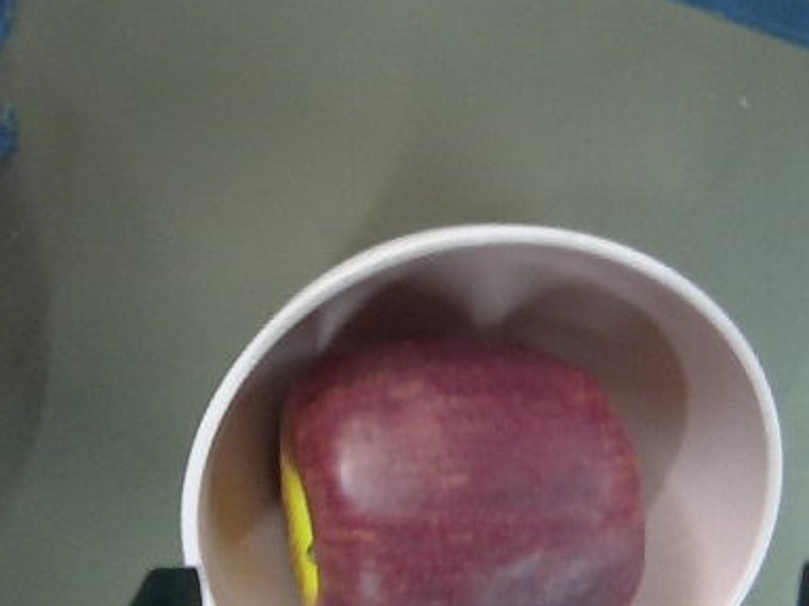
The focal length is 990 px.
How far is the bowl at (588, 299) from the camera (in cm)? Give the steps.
True size: about 12.1 cm
Opposite edges: (184, 492), (780, 492)
Size in pixels = 780 - 184 = 596 px
Depth = focal length * true size / size in pixels = 990 * 12.1 / 596 = 20.1 cm
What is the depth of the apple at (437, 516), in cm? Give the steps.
True size: about 6.9 cm
Opposite edges: (289, 524), (640, 507)
Size in pixels = sqrt((640 - 289)^2 + (524 - 507)^2) = 351 px
Depth = focal length * true size / size in pixels = 990 * 6.9 / 351 = 19.5 cm
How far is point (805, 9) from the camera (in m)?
0.22
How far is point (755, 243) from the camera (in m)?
0.24
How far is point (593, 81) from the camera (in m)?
0.22
